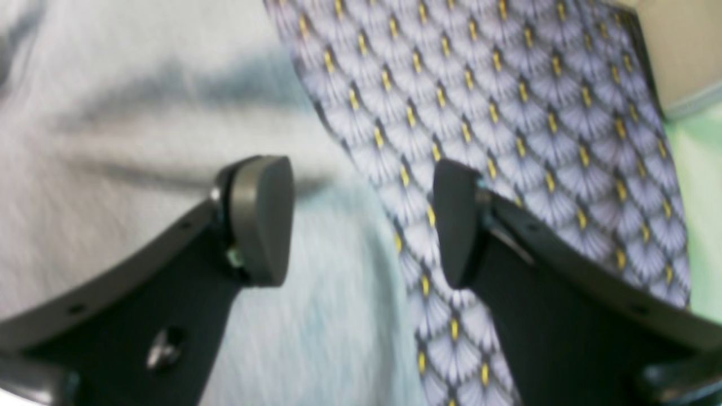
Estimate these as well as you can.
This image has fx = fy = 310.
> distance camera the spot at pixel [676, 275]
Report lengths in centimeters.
20.8
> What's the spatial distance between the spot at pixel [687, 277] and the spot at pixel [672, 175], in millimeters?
75
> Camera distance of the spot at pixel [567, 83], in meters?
0.232
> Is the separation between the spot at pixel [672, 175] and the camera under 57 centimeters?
yes
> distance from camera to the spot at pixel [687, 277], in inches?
8.3
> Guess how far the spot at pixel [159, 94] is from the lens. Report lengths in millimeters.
169
